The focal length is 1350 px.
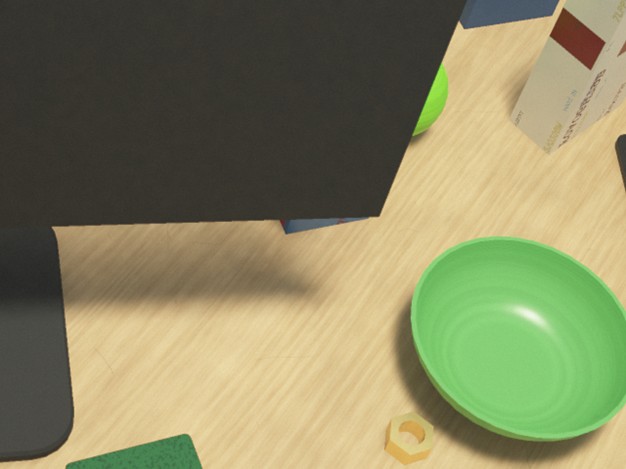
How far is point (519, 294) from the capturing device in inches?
34.49

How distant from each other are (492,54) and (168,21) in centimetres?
46.7

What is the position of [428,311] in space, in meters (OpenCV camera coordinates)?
(0.072, 0.048, 0.843)

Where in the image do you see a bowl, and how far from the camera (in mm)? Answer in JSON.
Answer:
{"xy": [523, 339], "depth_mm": 865}

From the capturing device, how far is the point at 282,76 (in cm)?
64.9

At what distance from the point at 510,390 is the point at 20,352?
29.9 centimetres

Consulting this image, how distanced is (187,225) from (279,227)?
6.1 centimetres

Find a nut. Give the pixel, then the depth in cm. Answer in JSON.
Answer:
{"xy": [414, 428], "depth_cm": 80.6}

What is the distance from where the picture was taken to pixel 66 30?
0.60m

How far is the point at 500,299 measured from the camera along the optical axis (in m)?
0.87

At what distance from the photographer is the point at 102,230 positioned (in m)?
0.85

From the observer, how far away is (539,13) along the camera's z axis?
1.05 meters

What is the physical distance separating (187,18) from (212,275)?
274mm

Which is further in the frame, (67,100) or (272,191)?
(272,191)

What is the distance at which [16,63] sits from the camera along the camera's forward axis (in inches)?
23.95

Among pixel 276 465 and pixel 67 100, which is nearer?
pixel 67 100

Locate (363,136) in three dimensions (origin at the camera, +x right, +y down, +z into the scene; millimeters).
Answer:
(26, -51, 699)

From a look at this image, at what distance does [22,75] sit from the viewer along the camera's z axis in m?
0.61
